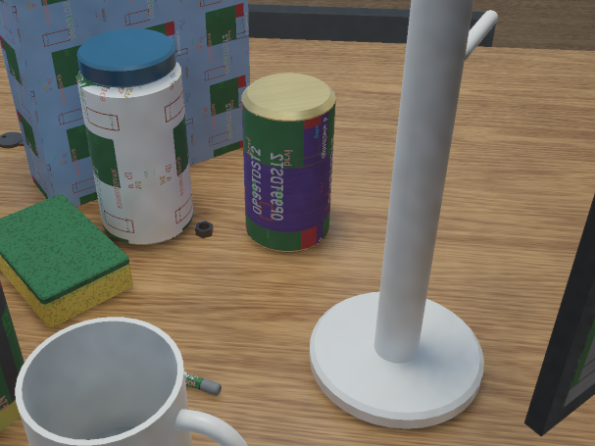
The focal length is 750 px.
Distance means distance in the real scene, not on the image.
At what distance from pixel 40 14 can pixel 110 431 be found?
11.40 inches

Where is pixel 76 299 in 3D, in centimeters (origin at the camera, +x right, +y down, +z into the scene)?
(-15.1, 5.2, 51.0)

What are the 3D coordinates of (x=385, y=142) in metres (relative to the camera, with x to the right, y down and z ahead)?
(0.082, -0.075, 0.708)

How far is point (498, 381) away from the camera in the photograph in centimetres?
48.0

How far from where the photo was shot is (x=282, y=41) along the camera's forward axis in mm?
887

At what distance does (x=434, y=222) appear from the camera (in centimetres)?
41.0

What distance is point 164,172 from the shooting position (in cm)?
54.3

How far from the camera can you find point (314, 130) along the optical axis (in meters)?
0.514

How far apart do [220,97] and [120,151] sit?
152 mm

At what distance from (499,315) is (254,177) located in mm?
196

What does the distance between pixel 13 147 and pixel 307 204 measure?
31.4cm

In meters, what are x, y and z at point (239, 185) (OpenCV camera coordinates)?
(-0.050, -0.032, 0.648)

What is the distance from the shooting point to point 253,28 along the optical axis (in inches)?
77.33

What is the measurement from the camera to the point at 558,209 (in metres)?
0.627

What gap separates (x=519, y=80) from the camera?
2.659ft

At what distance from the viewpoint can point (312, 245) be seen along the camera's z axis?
0.576 meters
